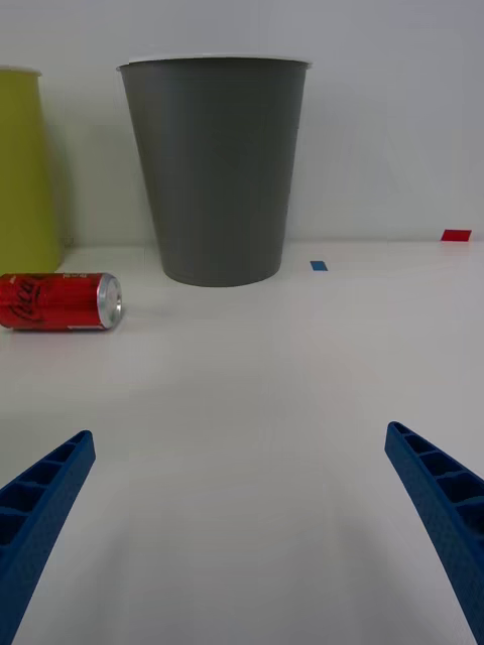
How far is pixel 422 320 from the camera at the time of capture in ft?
1.294

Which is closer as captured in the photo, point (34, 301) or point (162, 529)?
point (162, 529)

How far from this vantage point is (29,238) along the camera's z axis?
468 millimetres

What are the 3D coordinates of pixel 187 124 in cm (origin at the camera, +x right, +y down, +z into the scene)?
(-5.1, -19.1, 37.6)

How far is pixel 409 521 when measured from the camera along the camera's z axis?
0.201m

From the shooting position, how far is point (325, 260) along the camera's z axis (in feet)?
1.809

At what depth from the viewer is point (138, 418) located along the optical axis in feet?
0.888

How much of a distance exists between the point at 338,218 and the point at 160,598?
56.1cm

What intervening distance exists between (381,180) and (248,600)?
0.579 meters

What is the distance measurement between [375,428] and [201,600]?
0.149 m

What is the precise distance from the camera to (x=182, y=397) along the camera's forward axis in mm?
290

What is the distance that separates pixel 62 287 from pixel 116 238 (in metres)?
0.284

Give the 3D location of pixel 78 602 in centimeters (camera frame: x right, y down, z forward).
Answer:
(-7.0, 12.0, 16.9)

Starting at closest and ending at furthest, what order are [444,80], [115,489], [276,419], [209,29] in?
[115,489] < [276,419] < [209,29] < [444,80]

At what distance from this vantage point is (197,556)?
0.186 m

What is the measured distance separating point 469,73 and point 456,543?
637mm

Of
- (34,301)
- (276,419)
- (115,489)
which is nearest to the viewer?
(115,489)

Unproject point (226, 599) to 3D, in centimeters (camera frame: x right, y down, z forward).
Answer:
(-0.6, 11.9, 16.9)

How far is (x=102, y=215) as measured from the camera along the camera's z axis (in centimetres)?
59.8

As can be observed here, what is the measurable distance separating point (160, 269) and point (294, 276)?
177 mm

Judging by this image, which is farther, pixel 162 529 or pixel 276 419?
pixel 276 419

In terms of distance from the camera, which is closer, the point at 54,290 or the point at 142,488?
the point at 142,488

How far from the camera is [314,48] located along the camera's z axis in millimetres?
504
